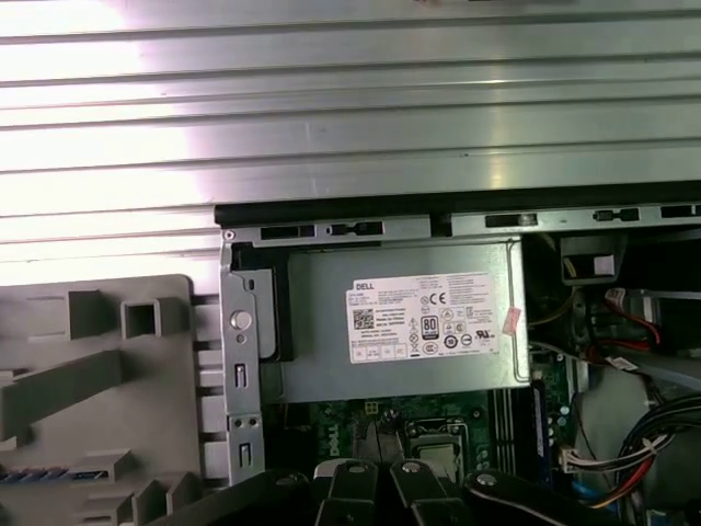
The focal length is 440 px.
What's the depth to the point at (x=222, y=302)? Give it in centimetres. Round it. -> 21 centimetres
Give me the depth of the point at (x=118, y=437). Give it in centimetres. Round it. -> 37 centimetres
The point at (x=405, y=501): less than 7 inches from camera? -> Yep
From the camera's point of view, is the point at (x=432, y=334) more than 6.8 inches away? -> Yep
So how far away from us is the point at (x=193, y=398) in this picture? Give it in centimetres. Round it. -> 37 centimetres
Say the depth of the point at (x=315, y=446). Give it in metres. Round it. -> 0.30 metres
